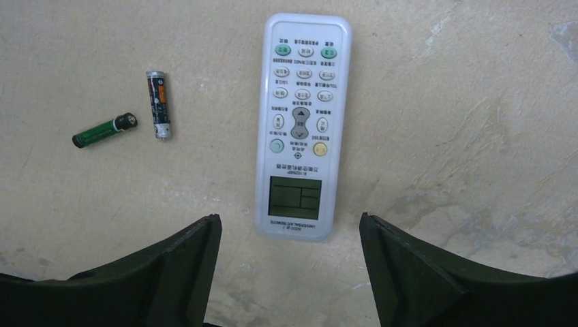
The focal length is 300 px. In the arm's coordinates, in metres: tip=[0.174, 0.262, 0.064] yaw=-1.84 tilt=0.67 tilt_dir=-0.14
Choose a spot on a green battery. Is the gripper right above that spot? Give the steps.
Green battery: at (123, 122)
Spot straight below the gripper: (296, 203)
Offset right in the image ≈ -0.112 m
Offset up in the image ≈ 0.048 m
Image right, in the arm's axes = (cos(yaw), sin(yaw)) = (cos(-1.84), sin(-1.84)) = (-0.266, -0.964)
Image up, in the arm's axes = (-sin(yaw), cos(yaw)) = (0.964, -0.266)
Move = offset right × image right + offset up × image up = -0.112 × (-0.266, -0.964) + 0.048 × (0.964, -0.266) = (0.076, 0.095) m
New position = tip + move = (0.174, 0.262) + (0.076, 0.095) = (0.250, 0.357) m
Length of the move = √(0.076² + 0.095²) = 0.122 m
Lined up (within 0.02 m)? 0.122 ≥ 0.02, so no
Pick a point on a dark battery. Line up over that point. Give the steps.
Dark battery: at (155, 76)
Spot straight below the gripper: (296, 203)
Offset right in the image ≈ -0.087 m
Offset up in the image ≈ 0.076 m
Image right, in the arm's axes = (cos(yaw), sin(yaw)) = (cos(-1.84), sin(-1.84)) = (-0.266, -0.964)
Image up, in the arm's axes = (-sin(yaw), cos(yaw)) = (0.964, -0.266)
Move = offset right × image right + offset up × image up = -0.087 × (-0.266, -0.964) + 0.076 × (0.964, -0.266) = (0.096, 0.064) m
New position = tip + move = (0.174, 0.262) + (0.096, 0.064) = (0.270, 0.326) m
Length of the move = √(0.096² + 0.064²) = 0.115 m
Already lined up (within 0.02 m)? 0.115 ≥ 0.02, so no
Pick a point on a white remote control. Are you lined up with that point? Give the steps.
White remote control: at (307, 39)
Spot straight below the gripper: (296, 203)
Offset right in the image ≈ 0.006 m
Offset up in the image ≈ 0.093 m
Image right, in the arm's axes = (cos(yaw), sin(yaw)) = (cos(-1.84), sin(-1.84)) = (-0.266, -0.964)
Image up, in the arm's axes = (-sin(yaw), cos(yaw)) = (0.964, -0.266)
Move = offset right × image right + offset up × image up = 0.006 × (-0.266, -0.964) + 0.093 × (0.964, -0.266) = (0.088, -0.031) m
New position = tip + move = (0.174, 0.262) + (0.088, -0.031) = (0.262, 0.231) m
Length of the move = √(0.088² + (-0.031)²) = 0.093 m
Lined up (within 0.02 m)? 0.093 ≥ 0.02, so no
